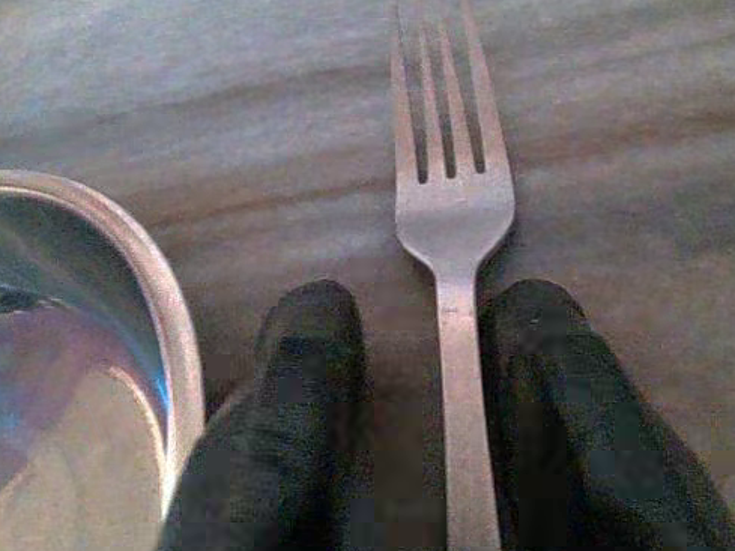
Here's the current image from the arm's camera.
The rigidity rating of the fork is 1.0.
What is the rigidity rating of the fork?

The rigidity rating of the fork is 1.0.

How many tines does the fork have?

Four tines.

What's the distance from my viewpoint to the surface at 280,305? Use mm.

About 106mm

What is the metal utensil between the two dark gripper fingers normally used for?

It is normally used for picking up and eating food.

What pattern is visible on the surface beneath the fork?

The surface has a streaked, wood-grain-like pattern.

